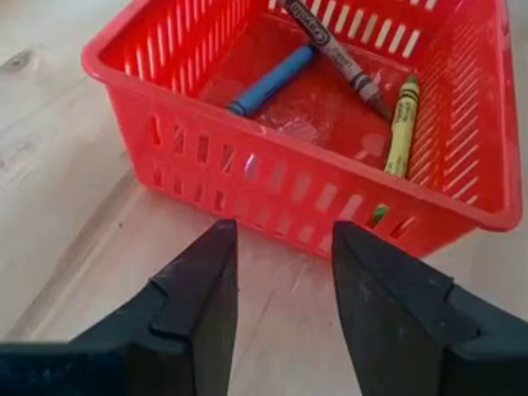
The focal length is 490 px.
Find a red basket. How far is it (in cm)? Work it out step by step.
Location: (279, 172)
Edges: (123, 12), (518, 146)
Span in the image = sqrt((518 - 123)^2 + (146 - 12)^2) = 417 px
True span ≈ 11.2 cm
Depth = focal length * true span / span in the image = 490 * 11.2 / 417 = 13.2 cm
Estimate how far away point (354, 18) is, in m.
0.235
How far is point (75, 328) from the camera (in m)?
0.134
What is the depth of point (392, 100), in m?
0.221
